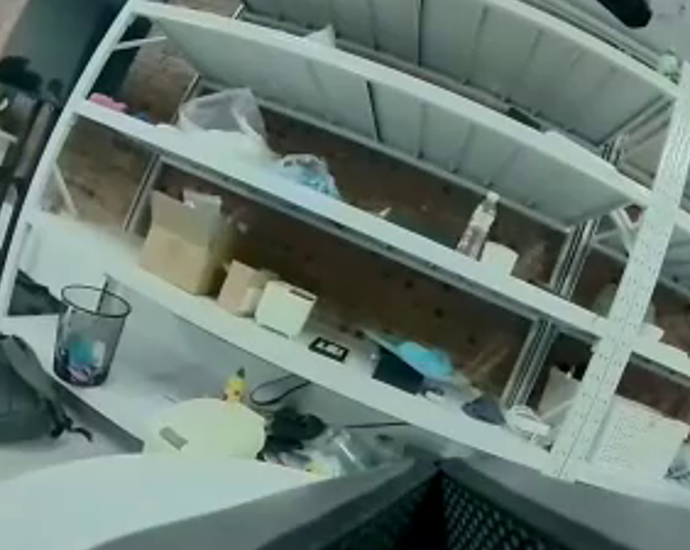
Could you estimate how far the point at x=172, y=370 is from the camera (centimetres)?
~142.4 centimetres
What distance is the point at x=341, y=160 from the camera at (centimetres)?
~161.4 centimetres
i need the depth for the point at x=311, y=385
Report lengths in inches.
~59.6 inches
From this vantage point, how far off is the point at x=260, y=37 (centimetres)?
~103.3 centimetres
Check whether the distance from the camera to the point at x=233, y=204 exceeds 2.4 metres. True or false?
false
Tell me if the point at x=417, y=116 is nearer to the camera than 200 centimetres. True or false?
true
